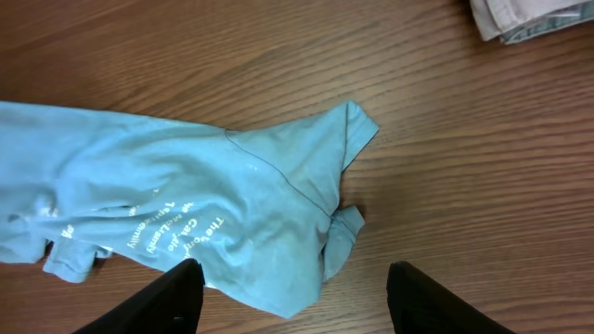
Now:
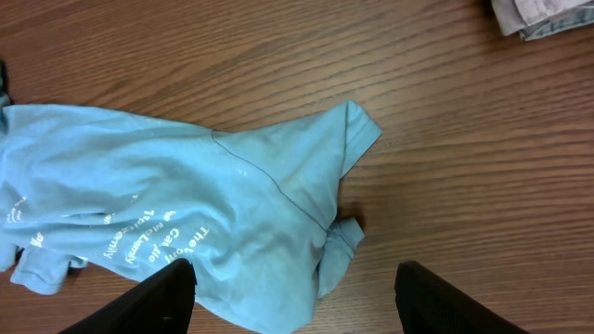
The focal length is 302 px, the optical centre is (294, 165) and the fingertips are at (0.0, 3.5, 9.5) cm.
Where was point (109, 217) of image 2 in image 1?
[133, 209]
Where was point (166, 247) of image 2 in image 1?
[185, 236]
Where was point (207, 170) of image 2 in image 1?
[221, 165]
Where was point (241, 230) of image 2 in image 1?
[253, 220]
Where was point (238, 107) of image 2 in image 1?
[249, 108]
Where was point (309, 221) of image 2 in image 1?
[315, 208]
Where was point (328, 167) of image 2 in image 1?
[331, 160]
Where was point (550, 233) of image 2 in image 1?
[534, 217]
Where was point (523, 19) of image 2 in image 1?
[499, 27]
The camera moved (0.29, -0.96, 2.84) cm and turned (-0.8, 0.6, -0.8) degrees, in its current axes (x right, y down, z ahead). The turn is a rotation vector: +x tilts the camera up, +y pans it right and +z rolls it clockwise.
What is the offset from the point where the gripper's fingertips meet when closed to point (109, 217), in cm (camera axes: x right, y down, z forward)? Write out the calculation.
In image 1: (133, 209)
Lens distortion: small
With the camera's turn undone = (133, 209) rotated by (0.8, -0.6, 0.8) degrees = (129, 203)
Shift in x = 129 - 109 = 20 px
Pixels from centre = 129 - 294 = -165 px
Depth = (focal length · move right - pixels from centre · move ahead) / shift = (302 · 0.29 - (-165) · 2.84) / 20 = (87.58 - (-468.6)) / 20 = 556.18 / 20 = 27.8 cm
Right of the camera ≈ -17.2 cm
Down from the camera ≈ 4.8 cm
From the fingertips = (right, down, depth) - fingertips = (-17.2, 4.8, 27.8) - (0.0, 3.5, 9.5) = (-17.2, 1.3, 18.3) cm
Would the fingertips close on that exact spot? no
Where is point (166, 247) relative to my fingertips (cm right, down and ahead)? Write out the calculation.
In image 1: (185, 236)
Lens distortion: small
With the camera's turn undone = (185, 236) rotated by (0.8, -0.6, 0.8) degrees = (181, 230)
Shift in y = 230 - 247 = -17 px
Pixels from centre = 230 - 165 = 65 px
Depth = (focal length · move down - pixels from centre · move ahead) / shift = (302 · (-0.96) - 65 · 2.84) / (-17) = (-289.92 - 184.6) / (-17) = -474.52 / (-17) = 27.9 cm
Right of the camera = (x - centre x) · depth / focal length = (166 - 294) · 27.9 / 302 = -11.8 cm
Down from the camera = (y - centre y) · depth / focal length = (247 - 165) · 27.9 / 302 = 7.6 cm
From the fingertips = (right, down, depth) - fingertips = (-11.8, 7.6, 27.9) - (0.0, 3.5, 9.5) = (-11.8, 4.1, 18.4) cm
Would the fingertips close on that exact spot? no
